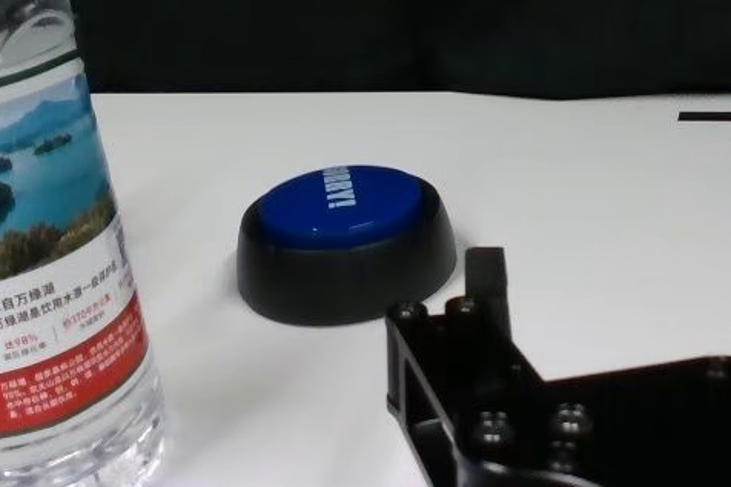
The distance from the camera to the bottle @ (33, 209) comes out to 9 inches.
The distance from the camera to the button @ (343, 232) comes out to 13 inches.
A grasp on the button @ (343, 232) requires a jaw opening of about 3 inches.
